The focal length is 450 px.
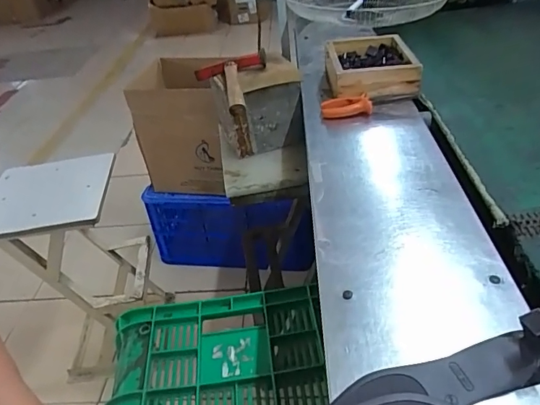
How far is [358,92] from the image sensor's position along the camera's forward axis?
797 millimetres

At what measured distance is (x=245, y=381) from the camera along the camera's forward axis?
647mm

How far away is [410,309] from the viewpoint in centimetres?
43.7

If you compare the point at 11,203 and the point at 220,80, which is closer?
the point at 220,80

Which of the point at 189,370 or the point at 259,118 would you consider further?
the point at 259,118

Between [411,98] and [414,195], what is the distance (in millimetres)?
294

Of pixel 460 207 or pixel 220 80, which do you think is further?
pixel 220 80

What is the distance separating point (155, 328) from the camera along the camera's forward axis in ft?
2.399

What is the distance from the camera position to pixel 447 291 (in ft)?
1.475

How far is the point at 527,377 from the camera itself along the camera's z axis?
0.365m

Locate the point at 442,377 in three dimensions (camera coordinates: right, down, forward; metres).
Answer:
(0.144, 0.146, 0.371)

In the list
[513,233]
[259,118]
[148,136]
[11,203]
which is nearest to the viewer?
[513,233]

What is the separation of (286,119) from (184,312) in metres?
0.431

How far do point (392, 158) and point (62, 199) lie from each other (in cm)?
86.8

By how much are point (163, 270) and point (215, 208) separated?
377 millimetres

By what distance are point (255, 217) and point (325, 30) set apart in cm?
61.1

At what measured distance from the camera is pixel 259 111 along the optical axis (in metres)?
0.906

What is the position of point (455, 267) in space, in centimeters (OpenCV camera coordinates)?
(19.7, 6.9, 47.3)

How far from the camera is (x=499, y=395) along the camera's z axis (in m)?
0.359

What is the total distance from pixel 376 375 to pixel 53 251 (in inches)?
38.34

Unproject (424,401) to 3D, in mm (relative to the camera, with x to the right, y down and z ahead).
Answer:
(122, 157, 353)

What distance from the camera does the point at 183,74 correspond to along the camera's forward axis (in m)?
1.559

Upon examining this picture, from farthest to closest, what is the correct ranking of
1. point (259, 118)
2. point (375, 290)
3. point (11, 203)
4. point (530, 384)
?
point (11, 203), point (259, 118), point (375, 290), point (530, 384)
